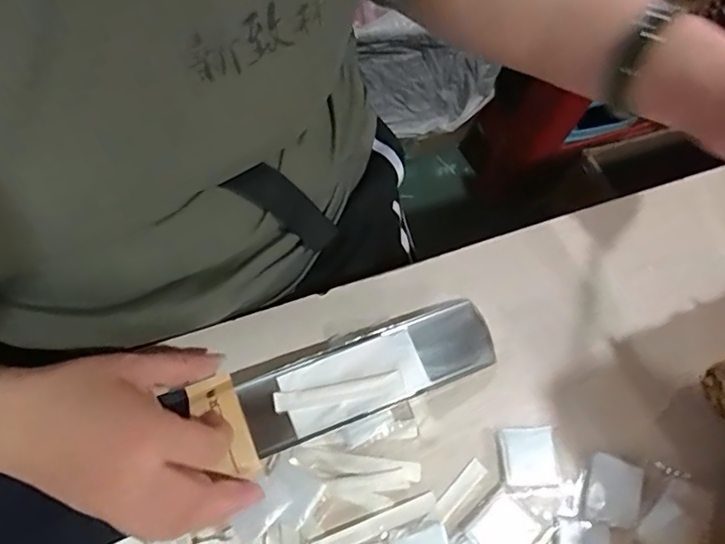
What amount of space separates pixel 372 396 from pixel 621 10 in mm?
291

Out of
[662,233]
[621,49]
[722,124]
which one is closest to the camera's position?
[722,124]

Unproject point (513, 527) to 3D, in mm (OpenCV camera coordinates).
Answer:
(106, 180, 376)

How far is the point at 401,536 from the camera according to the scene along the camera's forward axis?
0.371m

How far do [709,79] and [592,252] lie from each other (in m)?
0.168

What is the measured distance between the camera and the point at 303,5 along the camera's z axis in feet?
0.779

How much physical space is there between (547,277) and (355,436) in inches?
7.73

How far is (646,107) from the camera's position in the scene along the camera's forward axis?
32.0cm

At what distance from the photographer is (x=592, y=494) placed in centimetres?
38.5

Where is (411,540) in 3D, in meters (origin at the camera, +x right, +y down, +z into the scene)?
(0.034, 0.186, 0.370)

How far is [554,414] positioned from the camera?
15.79 inches

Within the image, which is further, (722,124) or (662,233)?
(662,233)

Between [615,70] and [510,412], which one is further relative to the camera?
[510,412]

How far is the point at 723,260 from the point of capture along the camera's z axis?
44.1 cm

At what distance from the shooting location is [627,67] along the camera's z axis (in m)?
0.321

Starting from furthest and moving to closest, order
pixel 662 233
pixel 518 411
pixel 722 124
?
pixel 662 233 > pixel 518 411 > pixel 722 124

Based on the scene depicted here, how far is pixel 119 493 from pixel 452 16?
0.372m

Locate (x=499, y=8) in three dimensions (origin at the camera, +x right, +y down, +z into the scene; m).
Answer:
(0.094, -0.180, 0.365)

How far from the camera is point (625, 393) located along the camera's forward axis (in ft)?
1.347

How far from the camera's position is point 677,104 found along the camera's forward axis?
30.4 cm

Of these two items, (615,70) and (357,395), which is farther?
(357,395)

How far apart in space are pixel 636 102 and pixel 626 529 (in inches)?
11.52

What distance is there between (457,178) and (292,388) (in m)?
0.859
